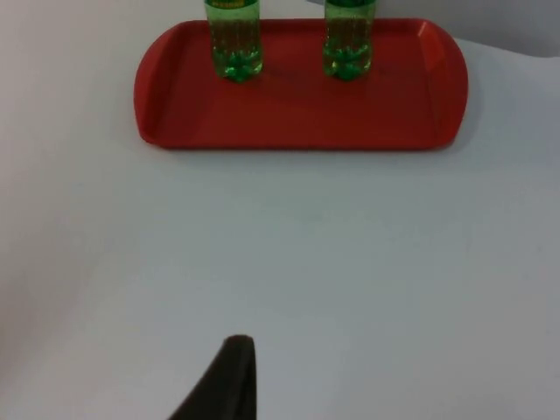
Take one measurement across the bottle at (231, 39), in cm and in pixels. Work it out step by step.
Real span ~ 5.8 cm
Edges: (212, 41), (260, 38)
Apparent span = sqrt((260 - 212)**2 + (41 - 38)**2) = 48 px
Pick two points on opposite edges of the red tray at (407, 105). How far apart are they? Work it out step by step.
Real span ~ 38.3 cm
Edges: (136, 84), (467, 84)
Apparent span = 467 - 136 = 331 px
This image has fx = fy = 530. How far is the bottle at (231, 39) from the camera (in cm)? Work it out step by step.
Depth = focal length * real span / apparent span = 530 * 5.8 / 48 = 64.0 cm
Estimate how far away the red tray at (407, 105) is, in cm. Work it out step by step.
Depth = focal length * real span / apparent span = 530 * 38.3 / 331 = 61.3 cm
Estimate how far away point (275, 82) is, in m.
0.664
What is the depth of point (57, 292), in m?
0.479
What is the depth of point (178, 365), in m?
0.428
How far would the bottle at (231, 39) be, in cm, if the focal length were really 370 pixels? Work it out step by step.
Depth = focal length * real span / apparent span = 370 * 5.8 / 48 = 44.7 cm
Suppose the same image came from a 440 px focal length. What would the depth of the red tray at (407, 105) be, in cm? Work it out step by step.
Depth = focal length * real span / apparent span = 440 * 38.3 / 331 = 50.9 cm
